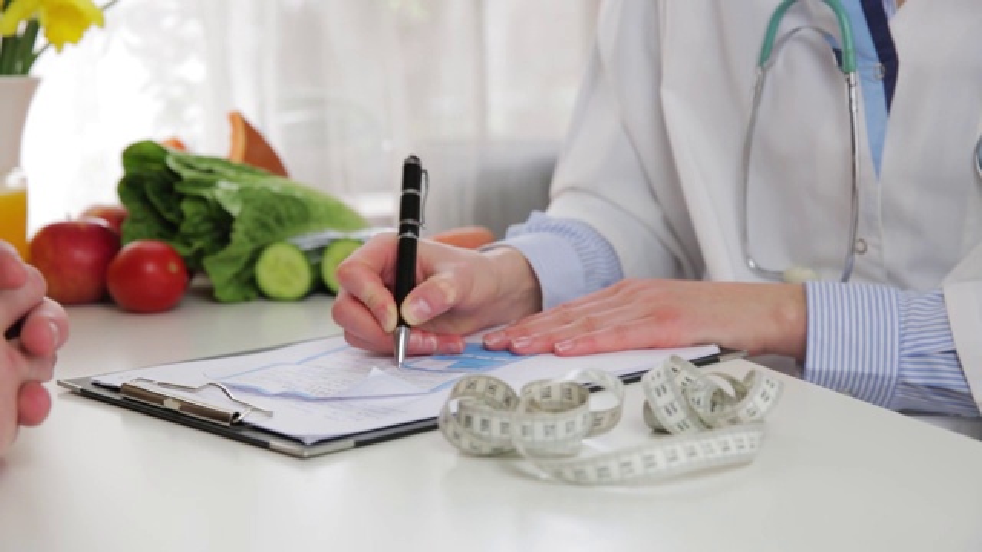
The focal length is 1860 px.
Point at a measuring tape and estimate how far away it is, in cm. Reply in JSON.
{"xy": [570, 420], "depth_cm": 78.3}
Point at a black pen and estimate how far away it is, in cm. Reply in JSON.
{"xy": [408, 243], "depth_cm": 100.2}
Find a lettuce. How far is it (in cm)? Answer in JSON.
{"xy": [218, 212], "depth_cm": 126.1}
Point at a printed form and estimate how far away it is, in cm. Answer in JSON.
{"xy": [362, 382], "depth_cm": 88.7}
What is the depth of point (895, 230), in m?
1.11
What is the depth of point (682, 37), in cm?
122.2
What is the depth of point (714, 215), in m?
1.19
